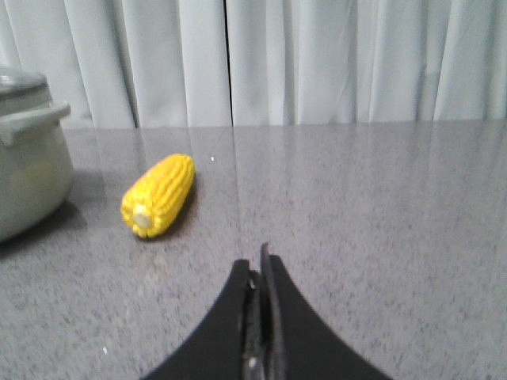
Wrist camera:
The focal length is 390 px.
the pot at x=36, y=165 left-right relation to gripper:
Left.
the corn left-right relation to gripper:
Left.
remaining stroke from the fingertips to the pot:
26 cm.
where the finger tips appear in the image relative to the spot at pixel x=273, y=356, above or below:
Above.
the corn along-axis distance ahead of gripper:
24 cm.
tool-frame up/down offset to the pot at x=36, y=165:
Down 5 cm.
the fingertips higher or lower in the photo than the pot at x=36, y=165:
Lower.
